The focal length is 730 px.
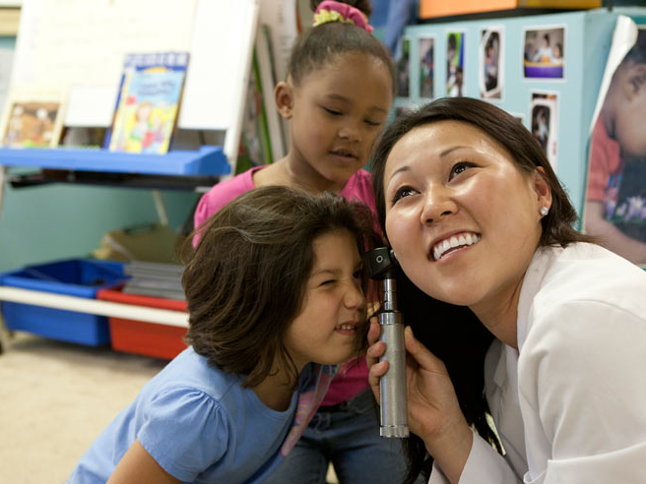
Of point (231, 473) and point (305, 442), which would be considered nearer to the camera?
point (231, 473)

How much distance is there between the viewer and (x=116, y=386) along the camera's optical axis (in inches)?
86.6

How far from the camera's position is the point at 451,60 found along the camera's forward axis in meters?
2.07

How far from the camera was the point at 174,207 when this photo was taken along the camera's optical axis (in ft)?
9.87

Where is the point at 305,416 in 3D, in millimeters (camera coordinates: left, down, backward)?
(27, 279, -1163)

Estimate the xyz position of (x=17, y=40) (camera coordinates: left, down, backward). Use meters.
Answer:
(1.10, -0.72, -2.65)

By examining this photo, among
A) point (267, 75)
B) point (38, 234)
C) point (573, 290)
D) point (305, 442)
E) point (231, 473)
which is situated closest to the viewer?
point (573, 290)

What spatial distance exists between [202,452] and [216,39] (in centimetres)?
144

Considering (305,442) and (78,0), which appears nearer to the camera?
(305,442)

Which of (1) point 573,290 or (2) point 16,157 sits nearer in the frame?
(1) point 573,290

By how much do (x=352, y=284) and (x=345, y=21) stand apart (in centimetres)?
64

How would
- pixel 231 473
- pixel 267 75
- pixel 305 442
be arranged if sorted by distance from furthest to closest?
pixel 267 75 → pixel 305 442 → pixel 231 473

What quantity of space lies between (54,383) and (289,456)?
48.0 inches

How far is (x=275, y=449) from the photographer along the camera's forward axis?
1.17m

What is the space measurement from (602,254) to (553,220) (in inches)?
3.3

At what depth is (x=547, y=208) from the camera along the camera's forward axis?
35.9 inches

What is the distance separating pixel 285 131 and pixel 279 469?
118 cm

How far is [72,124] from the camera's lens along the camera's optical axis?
2374 millimetres

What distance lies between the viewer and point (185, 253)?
4.25ft

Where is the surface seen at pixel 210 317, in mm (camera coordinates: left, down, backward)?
(170, 114, -1104)

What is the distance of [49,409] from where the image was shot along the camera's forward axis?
2049 mm

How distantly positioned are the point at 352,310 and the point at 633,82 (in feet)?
3.59

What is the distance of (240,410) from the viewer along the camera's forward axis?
1.07 metres
